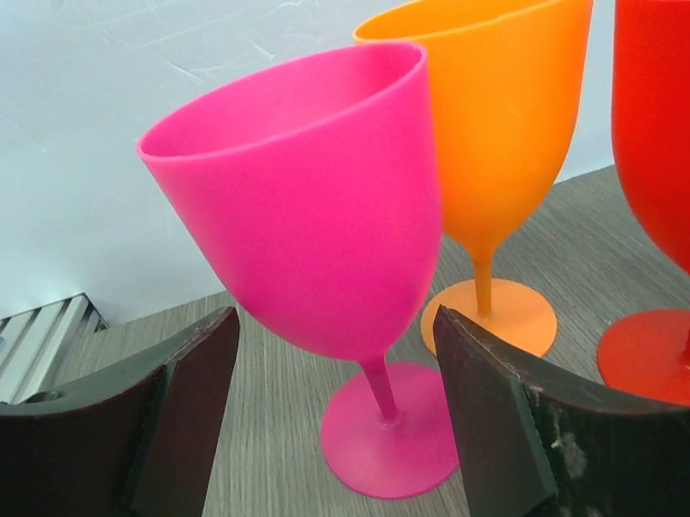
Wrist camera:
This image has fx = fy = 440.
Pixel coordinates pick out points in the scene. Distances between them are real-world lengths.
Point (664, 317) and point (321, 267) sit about 20.6 centimetres from each other.
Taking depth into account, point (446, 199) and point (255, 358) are 17.0 centimetres apart.
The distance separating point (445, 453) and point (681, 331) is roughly 13.2 centimetres.
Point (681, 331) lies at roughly 21.4 centimetres from the camera.
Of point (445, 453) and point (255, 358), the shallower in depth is point (445, 453).
